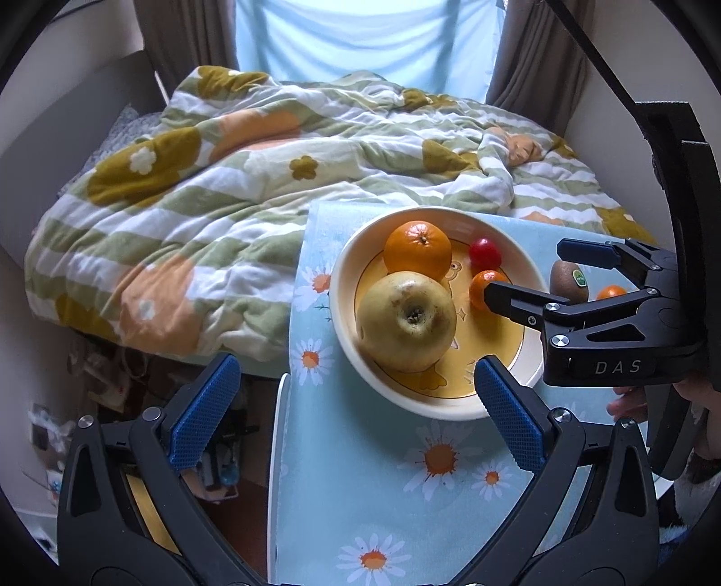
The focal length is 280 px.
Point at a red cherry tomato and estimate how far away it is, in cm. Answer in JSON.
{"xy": [484, 255], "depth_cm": 24.7}
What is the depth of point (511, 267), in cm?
25.2
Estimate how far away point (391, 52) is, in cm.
103.4
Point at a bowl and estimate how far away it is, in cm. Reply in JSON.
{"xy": [441, 391], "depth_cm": 19.6}
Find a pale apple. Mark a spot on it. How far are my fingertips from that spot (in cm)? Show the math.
Where the fingertips would meet: at (358, 348), depth ≈ 13.1 cm
Pale apple: at (406, 314), depth ≈ 17.3 cm
Forward = object depth − fingertip depth = 17.3 − 13.1 = 4.2 cm
Right of the fingertips ≈ 3.1 cm
Down from the fingertips ≈ -1.0 cm
Total distance = √(forward² + right² + down²) = √(4.2² + 3.1² + (-1.0)²) = 5.3 cm
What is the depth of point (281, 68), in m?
1.083
